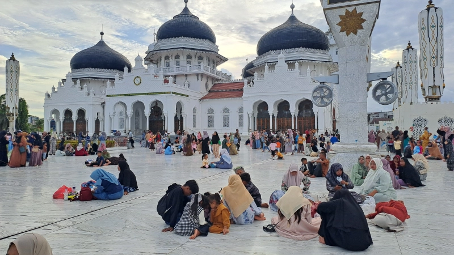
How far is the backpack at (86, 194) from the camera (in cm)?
562.5
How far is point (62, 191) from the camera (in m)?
5.76
